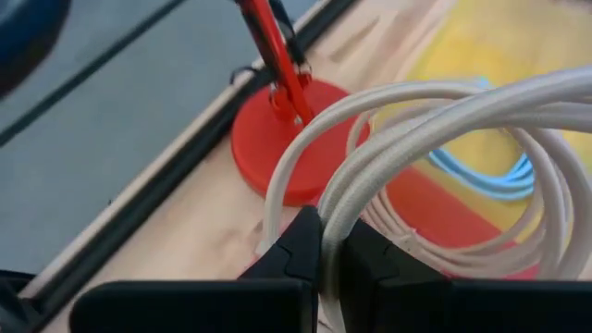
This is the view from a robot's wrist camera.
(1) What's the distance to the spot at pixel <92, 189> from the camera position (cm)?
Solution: 134.1 centimeters.
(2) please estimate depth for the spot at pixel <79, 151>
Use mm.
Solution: 1435 millimeters.
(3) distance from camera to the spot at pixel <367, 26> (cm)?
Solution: 41.0 centimeters.
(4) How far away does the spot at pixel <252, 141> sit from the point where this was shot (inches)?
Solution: 12.1 inches.
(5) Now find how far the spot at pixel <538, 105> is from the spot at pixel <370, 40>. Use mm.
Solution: 362 millimeters.
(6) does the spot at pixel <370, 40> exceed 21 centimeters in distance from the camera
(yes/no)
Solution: Yes.
